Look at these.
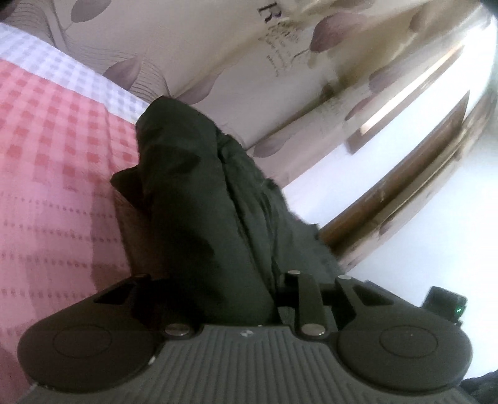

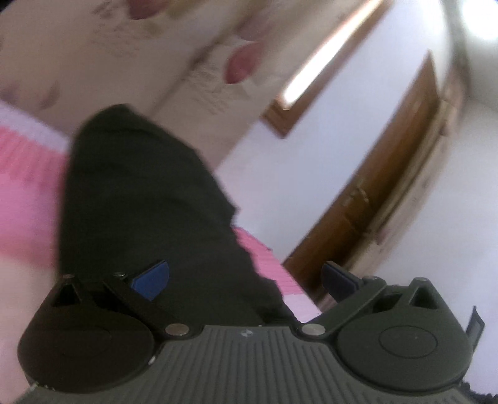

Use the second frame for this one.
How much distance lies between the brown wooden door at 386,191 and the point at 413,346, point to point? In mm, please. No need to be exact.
1787 mm.
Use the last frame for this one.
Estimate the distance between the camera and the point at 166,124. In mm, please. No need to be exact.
563 mm.
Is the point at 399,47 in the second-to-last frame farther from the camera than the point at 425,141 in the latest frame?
No.
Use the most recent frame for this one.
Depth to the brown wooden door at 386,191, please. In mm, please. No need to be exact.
1511 mm.
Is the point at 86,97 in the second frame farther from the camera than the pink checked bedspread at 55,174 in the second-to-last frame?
Yes.
